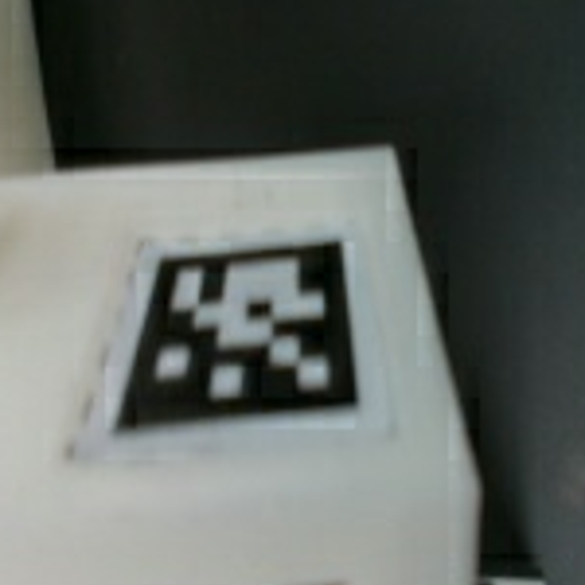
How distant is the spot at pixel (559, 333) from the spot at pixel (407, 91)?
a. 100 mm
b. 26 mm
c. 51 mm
c. 51 mm

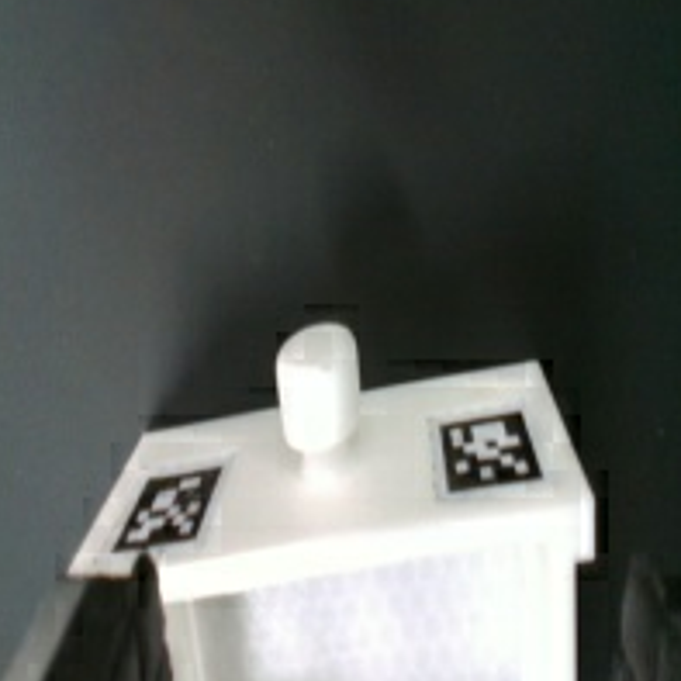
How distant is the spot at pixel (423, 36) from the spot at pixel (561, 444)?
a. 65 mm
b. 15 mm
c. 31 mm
a. 65 mm

